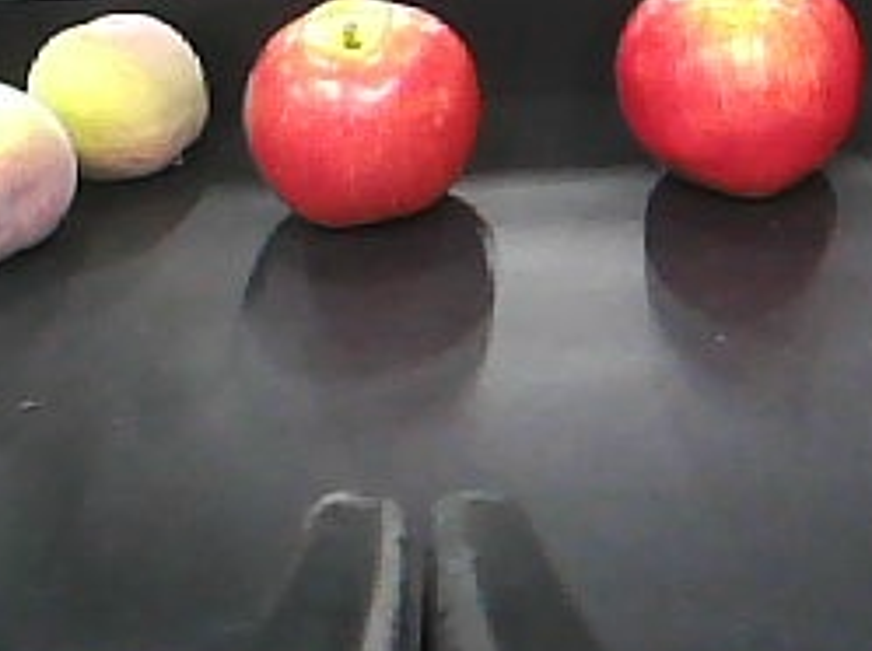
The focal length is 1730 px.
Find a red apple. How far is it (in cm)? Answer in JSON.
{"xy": [362, 110], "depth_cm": 68.2}
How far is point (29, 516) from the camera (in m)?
0.576
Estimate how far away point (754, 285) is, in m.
0.651
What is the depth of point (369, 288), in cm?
68.4
